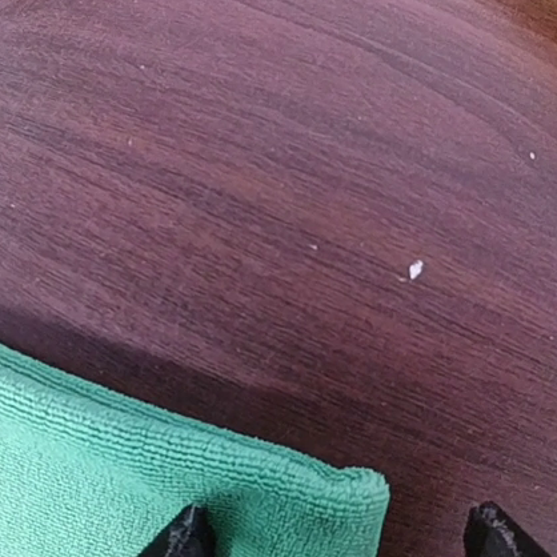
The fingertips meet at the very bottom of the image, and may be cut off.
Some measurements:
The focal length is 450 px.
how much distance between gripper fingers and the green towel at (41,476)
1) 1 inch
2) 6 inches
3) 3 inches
3)
